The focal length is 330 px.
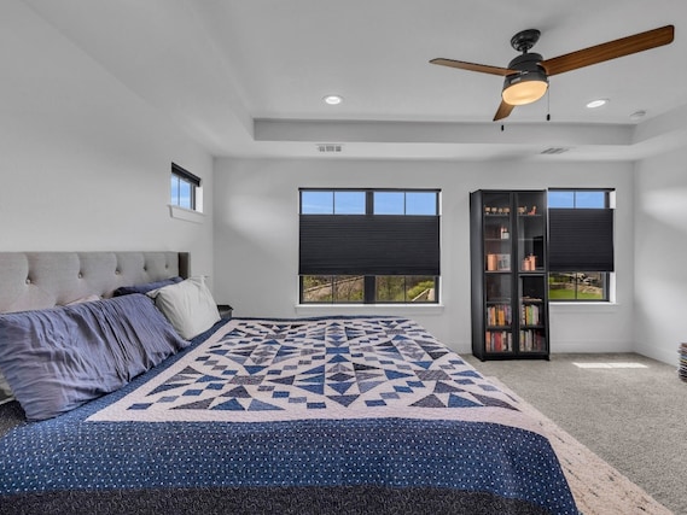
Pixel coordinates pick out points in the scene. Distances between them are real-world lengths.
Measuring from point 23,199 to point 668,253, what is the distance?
18.3ft

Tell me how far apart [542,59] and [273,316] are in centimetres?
352

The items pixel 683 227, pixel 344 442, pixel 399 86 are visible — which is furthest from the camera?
pixel 683 227

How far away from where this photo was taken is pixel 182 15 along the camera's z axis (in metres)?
1.72

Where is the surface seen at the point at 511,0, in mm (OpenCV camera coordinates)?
(876, -1342, 1737)

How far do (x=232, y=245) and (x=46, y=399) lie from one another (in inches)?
118

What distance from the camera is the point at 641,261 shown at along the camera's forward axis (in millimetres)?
4056

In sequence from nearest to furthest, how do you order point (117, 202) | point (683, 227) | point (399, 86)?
point (117, 202)
point (399, 86)
point (683, 227)

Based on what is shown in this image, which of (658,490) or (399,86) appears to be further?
(399,86)

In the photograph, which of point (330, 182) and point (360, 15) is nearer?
point (360, 15)

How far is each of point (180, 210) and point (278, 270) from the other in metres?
1.36

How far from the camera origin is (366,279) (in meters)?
4.24

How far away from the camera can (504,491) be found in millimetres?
1009

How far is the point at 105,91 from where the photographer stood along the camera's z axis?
2081mm

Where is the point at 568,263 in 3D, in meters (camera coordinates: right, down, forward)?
(2.81, 0.08, 4.16)

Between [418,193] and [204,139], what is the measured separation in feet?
8.30

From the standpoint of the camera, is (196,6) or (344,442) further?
(196,6)

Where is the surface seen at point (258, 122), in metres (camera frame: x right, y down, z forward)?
(-0.85, -1.36, 3.39)

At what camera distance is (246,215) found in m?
4.07

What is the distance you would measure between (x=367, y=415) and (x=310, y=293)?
3.12 metres

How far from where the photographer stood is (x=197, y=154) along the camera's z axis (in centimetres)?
351

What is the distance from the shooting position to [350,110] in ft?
10.3

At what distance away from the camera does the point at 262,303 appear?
4091 millimetres
